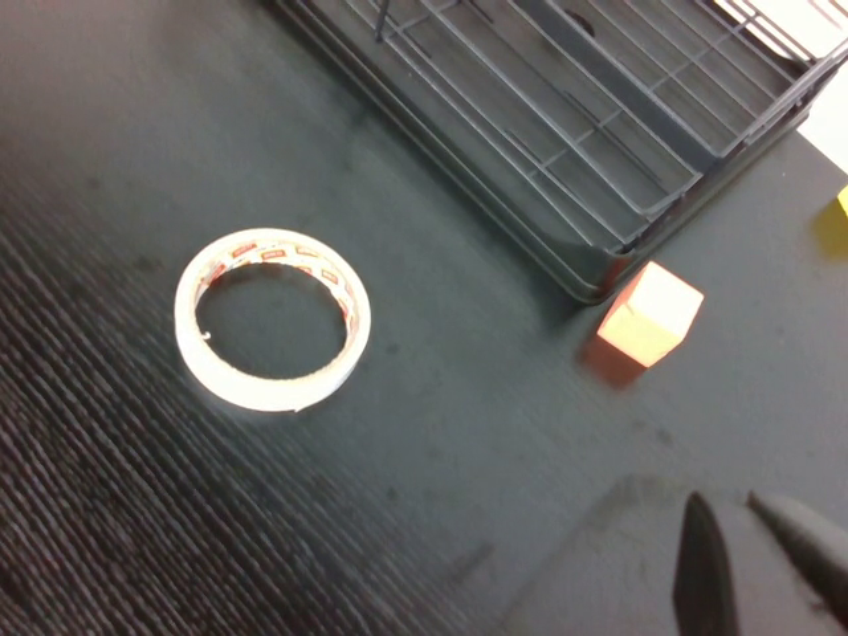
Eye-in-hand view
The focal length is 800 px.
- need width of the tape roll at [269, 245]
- 9.4 cm
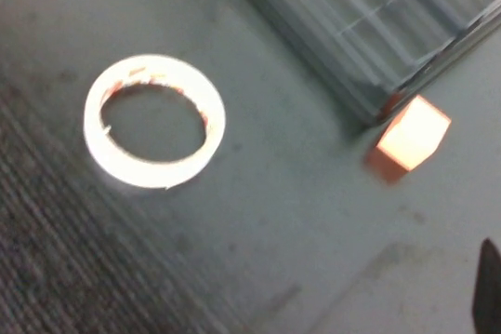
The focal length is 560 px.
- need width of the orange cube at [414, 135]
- 4.1 cm
